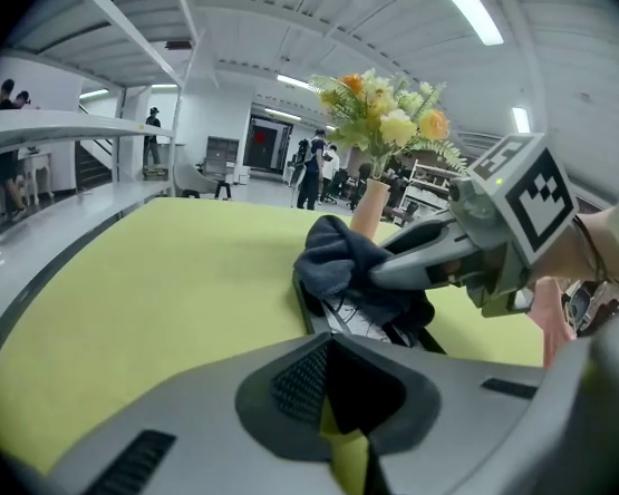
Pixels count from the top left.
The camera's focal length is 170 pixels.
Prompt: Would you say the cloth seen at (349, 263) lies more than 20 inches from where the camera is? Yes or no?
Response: no

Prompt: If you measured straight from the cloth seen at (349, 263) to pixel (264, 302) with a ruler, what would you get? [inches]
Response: 4 inches

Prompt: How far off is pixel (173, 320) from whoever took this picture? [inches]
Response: 4 inches

